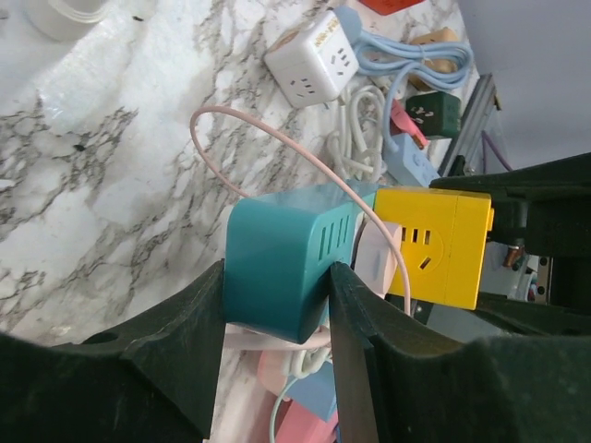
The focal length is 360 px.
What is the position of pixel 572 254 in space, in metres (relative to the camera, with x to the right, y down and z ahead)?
(0.169, 0.017, 0.220)

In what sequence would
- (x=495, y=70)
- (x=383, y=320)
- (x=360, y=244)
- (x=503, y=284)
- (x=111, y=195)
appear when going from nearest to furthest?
1. (x=383, y=320)
2. (x=360, y=244)
3. (x=111, y=195)
4. (x=495, y=70)
5. (x=503, y=284)

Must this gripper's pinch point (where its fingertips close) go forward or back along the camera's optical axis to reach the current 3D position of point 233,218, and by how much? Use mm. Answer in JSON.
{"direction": "back", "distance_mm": 27}

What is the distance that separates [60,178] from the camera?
0.225 m

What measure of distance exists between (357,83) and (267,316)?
0.368m

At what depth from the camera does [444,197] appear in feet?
0.629

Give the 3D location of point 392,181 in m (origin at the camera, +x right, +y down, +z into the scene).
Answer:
(0.123, -0.058, 0.469)

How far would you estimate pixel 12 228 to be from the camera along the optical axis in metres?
0.210

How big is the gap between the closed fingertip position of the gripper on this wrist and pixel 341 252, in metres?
0.027

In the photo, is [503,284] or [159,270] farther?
[503,284]

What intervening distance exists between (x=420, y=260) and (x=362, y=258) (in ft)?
0.118

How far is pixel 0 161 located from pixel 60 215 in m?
0.043

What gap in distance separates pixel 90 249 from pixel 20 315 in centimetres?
5.4

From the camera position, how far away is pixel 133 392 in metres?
0.058

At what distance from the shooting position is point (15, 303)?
214 mm

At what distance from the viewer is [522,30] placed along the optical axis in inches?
24.44

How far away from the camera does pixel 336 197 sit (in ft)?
0.524

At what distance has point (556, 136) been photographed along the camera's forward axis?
757 mm

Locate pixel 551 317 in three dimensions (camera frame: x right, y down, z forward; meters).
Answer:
(0.141, 0.051, 0.198)

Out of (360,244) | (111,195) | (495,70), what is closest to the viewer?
(360,244)

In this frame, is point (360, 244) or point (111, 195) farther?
point (111, 195)

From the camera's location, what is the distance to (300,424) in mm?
330

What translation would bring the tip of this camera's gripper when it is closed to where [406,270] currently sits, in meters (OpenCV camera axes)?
(0.066, 0.006, 0.051)

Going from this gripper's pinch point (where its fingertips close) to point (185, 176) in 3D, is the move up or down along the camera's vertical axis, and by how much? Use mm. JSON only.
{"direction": "up", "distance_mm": 57}

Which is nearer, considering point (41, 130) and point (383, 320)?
point (383, 320)

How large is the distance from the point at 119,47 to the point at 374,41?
0.266 metres

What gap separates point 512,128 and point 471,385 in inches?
35.64
